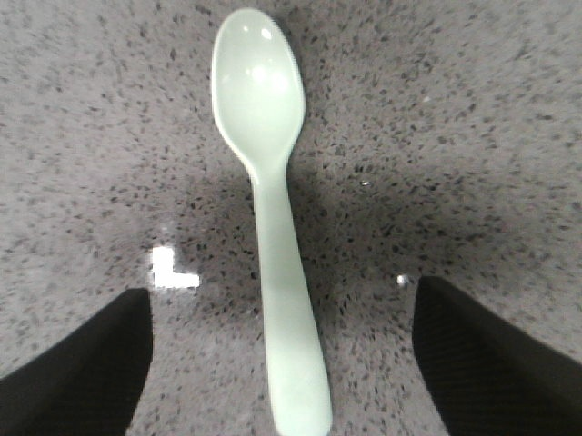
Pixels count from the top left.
Find the depth of the spot at x=408, y=374.
Answer:
roughly 169 mm
Which is further into the scene, the spot at x=355, y=329 or the spot at x=455, y=368?
Answer:
the spot at x=355, y=329
In this picture, how far from the camera is the spot at x=285, y=179?
Answer:
roughly 159 mm
Estimate depth: the spot at x=385, y=83.
Answer:
roughly 165 mm
How far does the spot at x=37, y=224 lie from the point of view of this shot?
Answer:
roughly 172 mm
